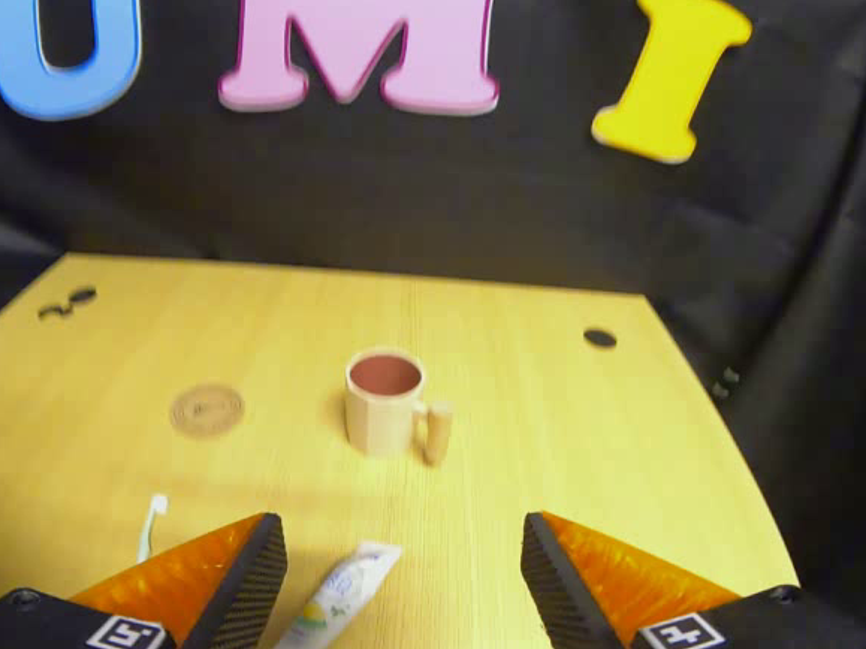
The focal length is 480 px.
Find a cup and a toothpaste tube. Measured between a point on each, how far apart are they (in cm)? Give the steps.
Cup: pixel (382, 373), depth ≈ 48.6 cm
Toothpaste tube: pixel (349, 586), depth ≈ 32.9 cm
Offset in the image plane ≈ 18.3 cm
Depth offset = 48.6 − 32.9 = 15.7 cm
Total distance = √(offset in the image plane² + depth offset²) = √(18.3² + 15.7²) = 24.1 cm
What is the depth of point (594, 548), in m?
0.114
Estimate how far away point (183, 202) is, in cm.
65.9
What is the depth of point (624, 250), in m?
0.703
